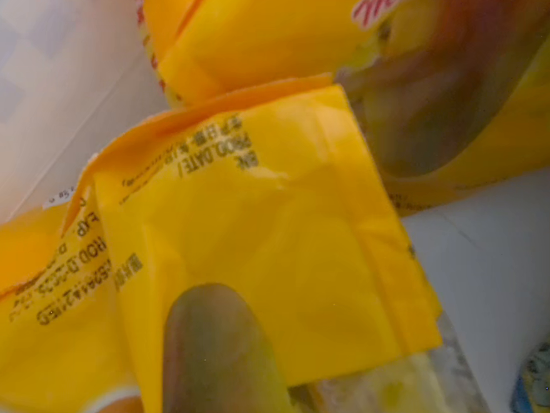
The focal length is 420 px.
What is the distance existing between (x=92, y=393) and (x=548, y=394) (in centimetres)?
16.1

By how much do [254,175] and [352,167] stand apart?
17 millimetres

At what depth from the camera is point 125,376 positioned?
0.089 metres

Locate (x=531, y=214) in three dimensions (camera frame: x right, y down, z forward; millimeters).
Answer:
(92, 3, 193)

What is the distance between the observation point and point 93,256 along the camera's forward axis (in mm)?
91

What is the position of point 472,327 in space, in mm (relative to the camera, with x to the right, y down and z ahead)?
(73, 45, 193)

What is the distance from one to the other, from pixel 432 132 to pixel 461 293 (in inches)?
3.00

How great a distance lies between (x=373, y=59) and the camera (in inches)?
4.43

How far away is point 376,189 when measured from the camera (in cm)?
8.3

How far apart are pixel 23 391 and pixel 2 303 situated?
21 millimetres

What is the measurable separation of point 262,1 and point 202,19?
0.012 meters

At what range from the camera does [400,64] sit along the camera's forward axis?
4.74 inches

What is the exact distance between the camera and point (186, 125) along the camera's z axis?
87 mm

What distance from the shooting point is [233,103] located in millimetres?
86

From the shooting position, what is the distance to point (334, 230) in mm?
83

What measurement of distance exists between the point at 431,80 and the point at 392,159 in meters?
0.031

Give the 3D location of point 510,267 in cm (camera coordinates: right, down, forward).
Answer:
(8.5, 2.2, 19.3)

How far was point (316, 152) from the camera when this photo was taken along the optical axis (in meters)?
0.081
